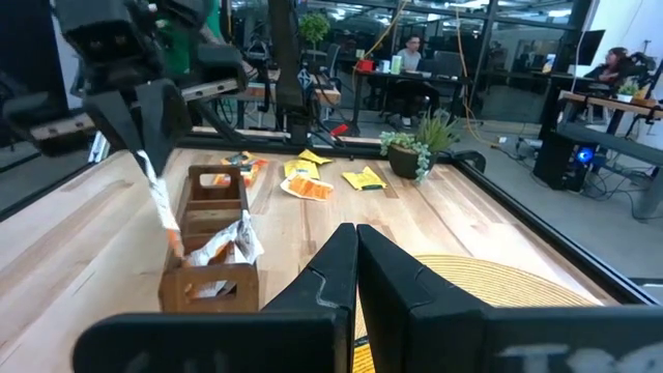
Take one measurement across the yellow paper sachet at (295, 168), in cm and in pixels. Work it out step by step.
Actual size ≈ 6.4 cm
Endpoints: (284, 168), (317, 169)
Size in pixels = √((317 − 284)² + (169 − 168)²) = 33 px
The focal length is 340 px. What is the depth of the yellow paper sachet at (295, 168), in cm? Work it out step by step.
Distance = focal length × actual size / size in pixels = 340 × 6.4 / 33 = 65.9 cm
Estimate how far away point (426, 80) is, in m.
4.156
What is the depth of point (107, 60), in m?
0.274
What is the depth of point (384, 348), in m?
0.076
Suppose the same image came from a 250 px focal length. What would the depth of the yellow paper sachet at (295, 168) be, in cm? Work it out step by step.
Distance = focal length × actual size / size in pixels = 250 × 6.4 / 33 = 48.5 cm
